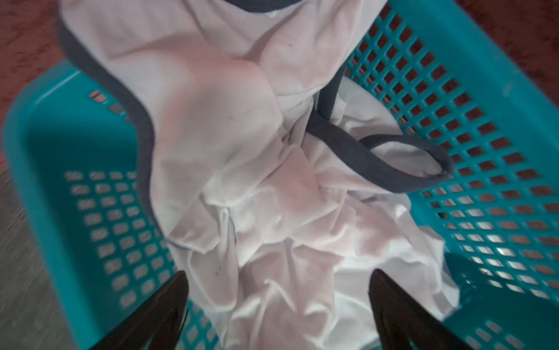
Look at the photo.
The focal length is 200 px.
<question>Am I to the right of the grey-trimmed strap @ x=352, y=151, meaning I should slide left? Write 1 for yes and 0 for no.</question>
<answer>0</answer>
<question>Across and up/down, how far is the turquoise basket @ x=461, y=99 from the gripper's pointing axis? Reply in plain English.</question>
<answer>To center the turquoise basket @ x=461, y=99 on the tool axis, the gripper moves 12.3 cm right and 6.9 cm up.</answer>
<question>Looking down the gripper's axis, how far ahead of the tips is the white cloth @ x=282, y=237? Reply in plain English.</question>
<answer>The axial distance from the jaws to the white cloth @ x=282, y=237 is 5.0 cm.</answer>
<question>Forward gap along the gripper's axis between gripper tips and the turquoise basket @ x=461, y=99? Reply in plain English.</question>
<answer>The axial distance from the jaws to the turquoise basket @ x=461, y=99 is 7.2 cm.</answer>
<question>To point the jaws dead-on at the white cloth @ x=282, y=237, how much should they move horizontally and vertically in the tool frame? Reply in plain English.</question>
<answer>The in-plane displacement from the gripper axis to the white cloth @ x=282, y=237 amounts to 0.6 cm right and 2.1 cm down.</answer>
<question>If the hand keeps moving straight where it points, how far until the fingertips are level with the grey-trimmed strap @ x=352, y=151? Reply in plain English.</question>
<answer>Only counting the approach direction, the grey-trimmed strap @ x=352, y=151 is forward of the fingertip plane by 7.2 cm.</answer>
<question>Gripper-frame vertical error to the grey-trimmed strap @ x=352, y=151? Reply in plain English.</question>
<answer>The up/down offset of the grey-trimmed strap @ x=352, y=151 from the tool axis, in the gripper's own frame, is 3.5 cm up.</answer>
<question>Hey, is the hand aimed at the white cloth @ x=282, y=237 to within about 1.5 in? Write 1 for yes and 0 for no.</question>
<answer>1</answer>
